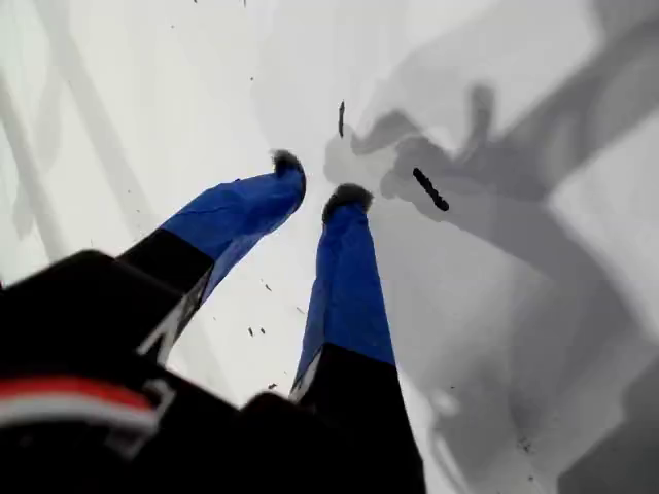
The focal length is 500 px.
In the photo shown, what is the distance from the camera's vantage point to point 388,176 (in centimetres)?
16.5

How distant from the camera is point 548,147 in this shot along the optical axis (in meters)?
0.129

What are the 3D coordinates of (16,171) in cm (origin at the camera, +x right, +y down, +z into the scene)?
(-25.6, -6.3, 42.1)

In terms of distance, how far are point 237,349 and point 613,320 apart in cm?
18.1

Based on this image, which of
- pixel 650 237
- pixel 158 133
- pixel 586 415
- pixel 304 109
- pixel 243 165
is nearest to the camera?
pixel 650 237

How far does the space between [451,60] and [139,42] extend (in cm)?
16.7

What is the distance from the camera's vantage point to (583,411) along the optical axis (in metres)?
0.146

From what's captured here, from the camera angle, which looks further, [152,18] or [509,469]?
[152,18]

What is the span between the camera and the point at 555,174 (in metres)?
0.131

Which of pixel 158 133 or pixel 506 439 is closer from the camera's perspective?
pixel 506 439

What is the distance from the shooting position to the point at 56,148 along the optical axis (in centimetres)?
35.3

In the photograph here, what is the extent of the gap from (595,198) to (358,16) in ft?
0.278

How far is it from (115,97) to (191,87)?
7.6 cm

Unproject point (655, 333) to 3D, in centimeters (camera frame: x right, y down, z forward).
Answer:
(8.2, 2.2, 12.8)

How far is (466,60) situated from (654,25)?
43mm

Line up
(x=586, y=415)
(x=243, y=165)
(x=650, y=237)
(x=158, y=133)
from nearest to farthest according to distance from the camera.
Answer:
1. (x=650, y=237)
2. (x=586, y=415)
3. (x=243, y=165)
4. (x=158, y=133)

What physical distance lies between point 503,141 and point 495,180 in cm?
1.1

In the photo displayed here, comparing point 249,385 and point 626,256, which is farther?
point 249,385

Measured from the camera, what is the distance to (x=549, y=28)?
119 mm

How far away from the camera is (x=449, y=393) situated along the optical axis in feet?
0.582

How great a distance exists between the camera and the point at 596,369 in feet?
0.461

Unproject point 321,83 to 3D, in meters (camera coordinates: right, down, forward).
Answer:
(-0.002, -0.055, 0.170)

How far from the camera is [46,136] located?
14.17 inches
